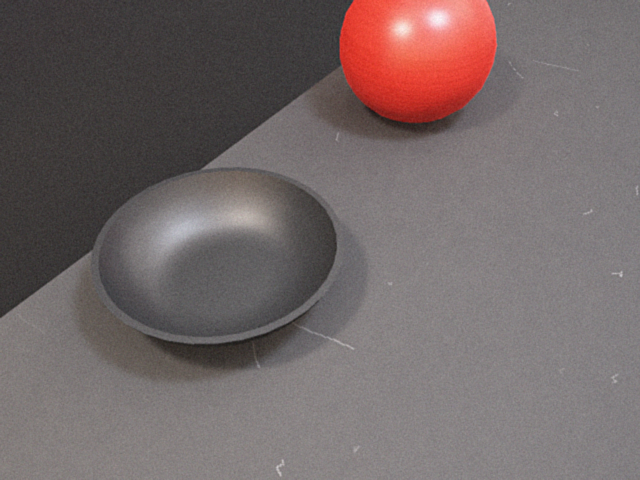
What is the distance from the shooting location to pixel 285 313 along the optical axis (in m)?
0.255

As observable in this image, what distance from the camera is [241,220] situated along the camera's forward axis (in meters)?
0.298

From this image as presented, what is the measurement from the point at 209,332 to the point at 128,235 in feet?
0.195

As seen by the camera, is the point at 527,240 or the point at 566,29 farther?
the point at 566,29

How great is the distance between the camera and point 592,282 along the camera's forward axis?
0.915 feet

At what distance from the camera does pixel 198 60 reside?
0.516 m

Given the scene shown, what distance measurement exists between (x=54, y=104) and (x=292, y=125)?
0.167 metres

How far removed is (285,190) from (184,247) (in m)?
0.052

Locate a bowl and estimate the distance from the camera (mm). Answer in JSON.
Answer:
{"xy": [217, 256], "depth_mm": 286}

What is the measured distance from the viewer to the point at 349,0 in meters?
0.670

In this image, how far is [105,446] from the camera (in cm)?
22.4

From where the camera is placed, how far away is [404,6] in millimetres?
315

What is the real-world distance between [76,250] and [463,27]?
1.072ft

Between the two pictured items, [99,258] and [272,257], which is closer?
[99,258]

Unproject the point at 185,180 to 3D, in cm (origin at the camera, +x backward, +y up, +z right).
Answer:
(-29.4, 2.7, -6.1)

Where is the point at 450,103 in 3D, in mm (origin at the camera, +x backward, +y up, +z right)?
(-336, 71, 68)

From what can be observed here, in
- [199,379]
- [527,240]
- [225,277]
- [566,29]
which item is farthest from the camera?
[566,29]

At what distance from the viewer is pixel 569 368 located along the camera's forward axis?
0.809 feet
